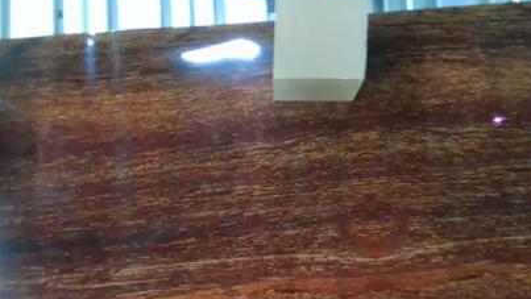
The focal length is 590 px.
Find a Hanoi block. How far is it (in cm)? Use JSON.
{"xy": [322, 16], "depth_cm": 38.2}
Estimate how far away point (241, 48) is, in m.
0.442
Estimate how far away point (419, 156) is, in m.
0.435
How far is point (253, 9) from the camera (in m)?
0.446
